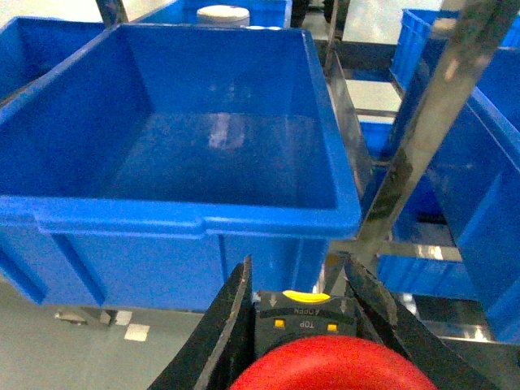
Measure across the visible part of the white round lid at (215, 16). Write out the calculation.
True size ~ 14.1 cm
Edge pixels: (197, 16), (249, 16)
Apparent size = 249 - 197 = 52 px
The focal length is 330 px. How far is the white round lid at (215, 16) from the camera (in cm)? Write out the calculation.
Depth = focal length * true size / apparent size = 330 * 14.1 / 52 = 89.5 cm
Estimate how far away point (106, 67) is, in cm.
53.7
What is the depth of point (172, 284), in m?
0.312
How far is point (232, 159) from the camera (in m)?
0.587
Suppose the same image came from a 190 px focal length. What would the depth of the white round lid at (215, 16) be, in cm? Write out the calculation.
Depth = focal length * true size / apparent size = 190 * 14.1 / 52 = 51.5 cm
